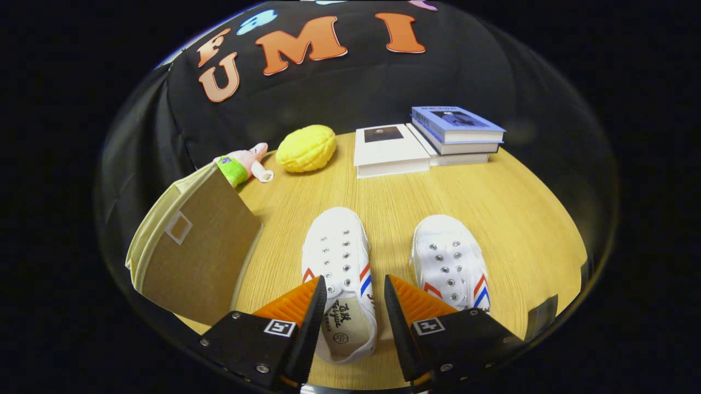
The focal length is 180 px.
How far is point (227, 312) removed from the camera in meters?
0.17

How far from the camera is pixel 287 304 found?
9.5cm

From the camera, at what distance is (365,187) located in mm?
360

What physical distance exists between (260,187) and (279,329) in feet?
1.52

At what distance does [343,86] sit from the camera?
21.46 inches

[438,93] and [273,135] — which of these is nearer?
[438,93]

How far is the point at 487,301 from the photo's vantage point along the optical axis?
0.347ft

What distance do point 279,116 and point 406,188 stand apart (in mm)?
664

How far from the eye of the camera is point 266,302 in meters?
0.19

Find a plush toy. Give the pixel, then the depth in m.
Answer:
(241, 164), 0.445 m

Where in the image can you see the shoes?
[339, 262]

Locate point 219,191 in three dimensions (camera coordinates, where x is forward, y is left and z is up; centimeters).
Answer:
(21.5, 20.6, 2.3)

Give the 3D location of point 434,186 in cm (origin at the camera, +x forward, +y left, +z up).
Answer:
(31.7, -15.0, 3.9)

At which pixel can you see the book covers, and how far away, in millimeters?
(454, 121), 309 millimeters

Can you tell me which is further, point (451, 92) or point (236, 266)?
point (451, 92)

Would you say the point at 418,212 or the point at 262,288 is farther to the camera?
the point at 418,212

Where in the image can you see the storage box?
(191, 246)

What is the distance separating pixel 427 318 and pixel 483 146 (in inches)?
15.58

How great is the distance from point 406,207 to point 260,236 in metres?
0.27

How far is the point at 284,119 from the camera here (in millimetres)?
652

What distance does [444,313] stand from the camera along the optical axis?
0.08 m
